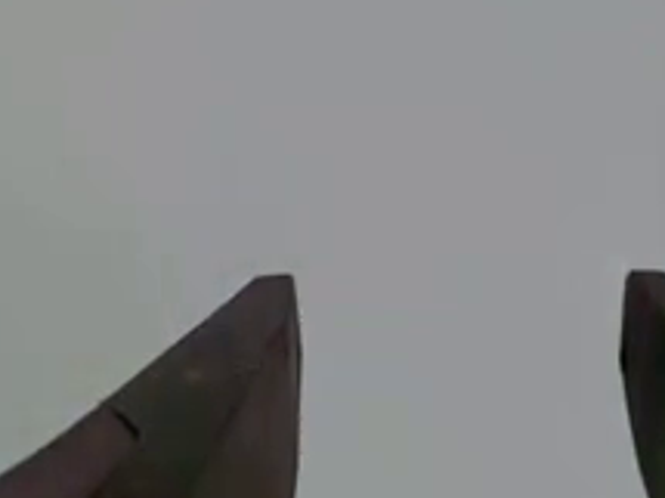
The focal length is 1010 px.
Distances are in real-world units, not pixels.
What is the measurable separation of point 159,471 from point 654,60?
0.31 metres

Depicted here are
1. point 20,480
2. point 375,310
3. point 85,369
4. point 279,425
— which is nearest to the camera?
point 20,480

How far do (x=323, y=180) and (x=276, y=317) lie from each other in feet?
0.64

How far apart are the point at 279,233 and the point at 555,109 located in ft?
0.34

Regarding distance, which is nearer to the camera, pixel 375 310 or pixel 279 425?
pixel 279 425

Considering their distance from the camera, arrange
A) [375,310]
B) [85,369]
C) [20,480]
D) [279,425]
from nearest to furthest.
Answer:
1. [20,480]
2. [279,425]
3. [85,369]
4. [375,310]

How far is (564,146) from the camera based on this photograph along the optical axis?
0.32 m

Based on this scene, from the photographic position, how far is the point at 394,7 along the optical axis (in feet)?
0.98

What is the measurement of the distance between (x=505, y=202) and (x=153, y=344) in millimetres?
116

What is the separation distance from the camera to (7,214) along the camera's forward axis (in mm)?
255

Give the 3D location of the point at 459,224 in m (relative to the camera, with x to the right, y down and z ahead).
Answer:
(0.038, -0.008, 0.304)

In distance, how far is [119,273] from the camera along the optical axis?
0.27 m

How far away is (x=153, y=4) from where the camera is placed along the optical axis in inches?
10.70

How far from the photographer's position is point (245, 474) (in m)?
0.08

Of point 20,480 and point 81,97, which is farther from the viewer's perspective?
point 81,97

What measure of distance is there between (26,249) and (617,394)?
0.609 feet

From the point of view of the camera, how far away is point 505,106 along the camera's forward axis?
1.025 ft

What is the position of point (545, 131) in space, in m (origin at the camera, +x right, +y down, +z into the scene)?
(0.068, -0.038, 0.317)

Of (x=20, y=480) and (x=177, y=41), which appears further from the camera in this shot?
(x=177, y=41)

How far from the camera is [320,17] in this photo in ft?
0.95

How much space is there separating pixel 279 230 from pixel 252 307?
0.613ft

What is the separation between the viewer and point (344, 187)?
29.0 cm

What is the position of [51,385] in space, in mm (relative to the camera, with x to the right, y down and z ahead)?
(-70, 34, 257)
